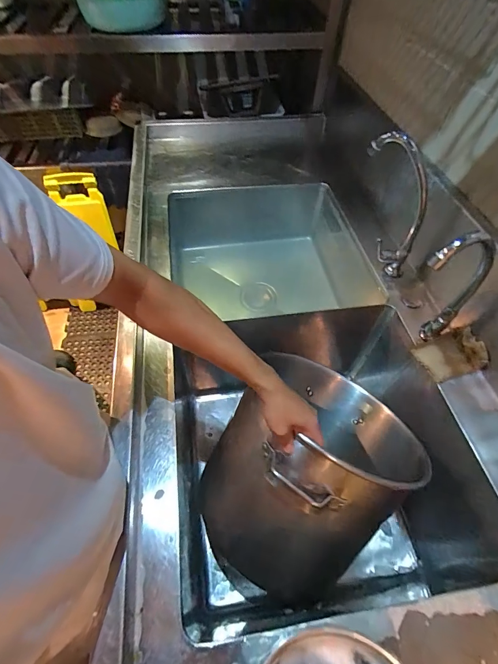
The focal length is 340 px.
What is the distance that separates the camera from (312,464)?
0.54 meters

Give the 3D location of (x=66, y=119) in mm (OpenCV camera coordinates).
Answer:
(-829, -967, 1474)

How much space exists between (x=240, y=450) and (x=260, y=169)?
2.957ft

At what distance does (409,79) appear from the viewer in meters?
0.82

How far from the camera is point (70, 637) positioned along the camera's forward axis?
0.38 m

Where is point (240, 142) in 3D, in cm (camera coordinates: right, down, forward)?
(-3.3, -73.1, 127.1)

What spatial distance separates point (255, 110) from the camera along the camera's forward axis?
1.46 metres

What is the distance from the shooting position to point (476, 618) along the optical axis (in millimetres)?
483

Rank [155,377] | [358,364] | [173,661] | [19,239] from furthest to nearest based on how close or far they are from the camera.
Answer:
1. [358,364]
2. [155,377]
3. [173,661]
4. [19,239]

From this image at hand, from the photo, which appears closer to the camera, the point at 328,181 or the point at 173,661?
the point at 173,661

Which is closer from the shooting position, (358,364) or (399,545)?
(399,545)

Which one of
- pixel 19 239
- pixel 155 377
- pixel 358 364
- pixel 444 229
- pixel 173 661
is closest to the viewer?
pixel 19 239

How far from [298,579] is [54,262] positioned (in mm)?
630

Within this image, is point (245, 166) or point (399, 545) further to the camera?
point (245, 166)

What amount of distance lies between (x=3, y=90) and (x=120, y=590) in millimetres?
1890

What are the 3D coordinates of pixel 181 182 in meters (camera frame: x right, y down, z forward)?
(-0.216, -0.476, 1.050)

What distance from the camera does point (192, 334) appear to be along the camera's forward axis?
0.47 meters

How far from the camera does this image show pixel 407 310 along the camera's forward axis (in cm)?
81.0

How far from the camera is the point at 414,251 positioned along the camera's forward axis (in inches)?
32.51

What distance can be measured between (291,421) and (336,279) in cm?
68.5

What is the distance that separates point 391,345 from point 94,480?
80.3 cm

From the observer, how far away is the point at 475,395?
0.68 meters

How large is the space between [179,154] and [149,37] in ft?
1.14
